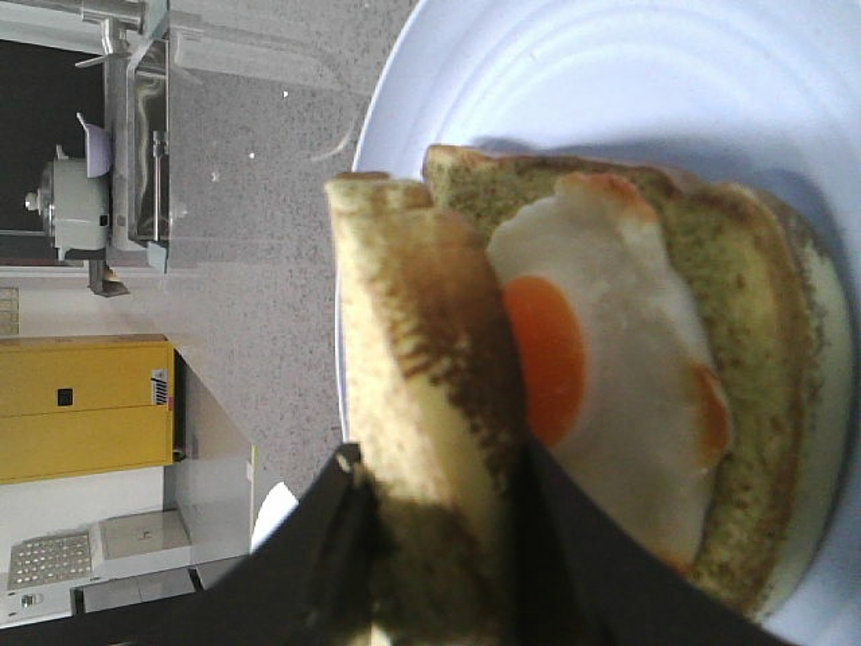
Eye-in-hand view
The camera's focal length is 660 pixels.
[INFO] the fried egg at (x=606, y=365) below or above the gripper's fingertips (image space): above
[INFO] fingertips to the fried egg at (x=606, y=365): 4 cm
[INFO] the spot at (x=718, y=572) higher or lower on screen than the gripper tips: lower
